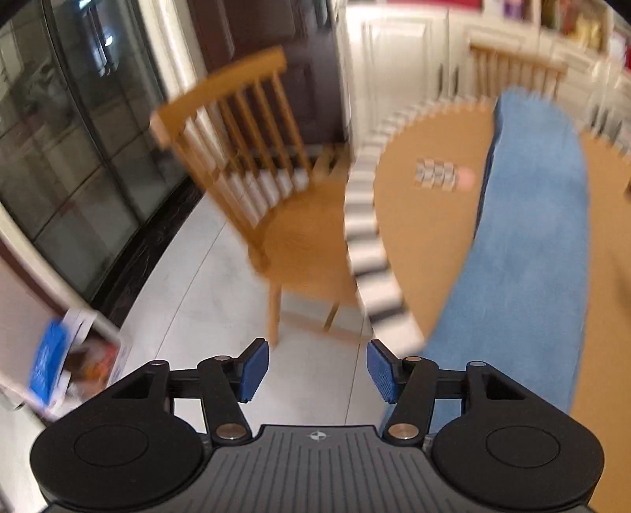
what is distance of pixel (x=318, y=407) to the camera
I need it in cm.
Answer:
90
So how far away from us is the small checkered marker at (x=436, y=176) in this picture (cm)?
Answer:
35
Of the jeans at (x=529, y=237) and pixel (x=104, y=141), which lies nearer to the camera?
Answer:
jeans at (x=529, y=237)
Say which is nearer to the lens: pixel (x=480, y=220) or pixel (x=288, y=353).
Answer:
pixel (x=480, y=220)
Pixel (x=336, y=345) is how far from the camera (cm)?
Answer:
104
